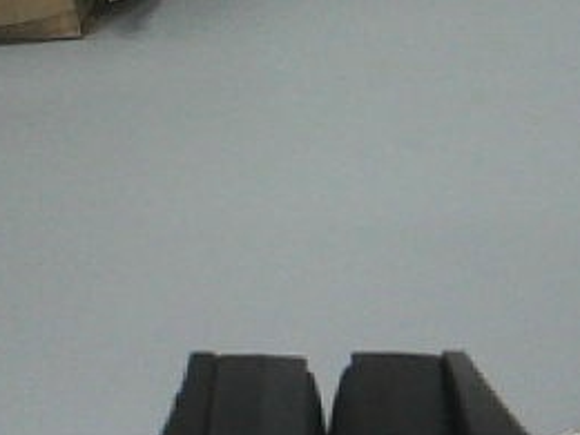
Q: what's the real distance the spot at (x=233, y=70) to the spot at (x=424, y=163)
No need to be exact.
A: 0.5 meters.
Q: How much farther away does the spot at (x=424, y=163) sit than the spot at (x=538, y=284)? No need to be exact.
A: 0.3 meters.
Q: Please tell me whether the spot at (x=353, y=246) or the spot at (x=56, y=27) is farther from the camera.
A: The spot at (x=56, y=27).
